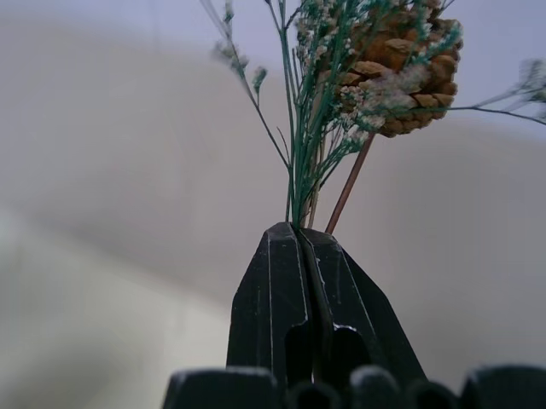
[request] Estimate how far from the lens the surface at x=429, y=80 is. Answer in inches.
[reply] Approximately 4.3 inches.
[request] Depth estimate for the surface at x=351, y=279, please. Answer in inches.
[reply] Around 2.7 inches.
[request] How do the surface at x=338, y=283 and the surface at x=406, y=46 compare, which is closer to the camera?
[reply] Looks like the surface at x=338, y=283.
[request] Can you estimate how far the surface at x=429, y=80 is from the surface at x=403, y=72 in inches?
[reply] Somewhere around 0.4 inches.
[request] How far back from the lens is the surface at x=335, y=102 in inches?
[reply] Somewhere near 4.2 inches.
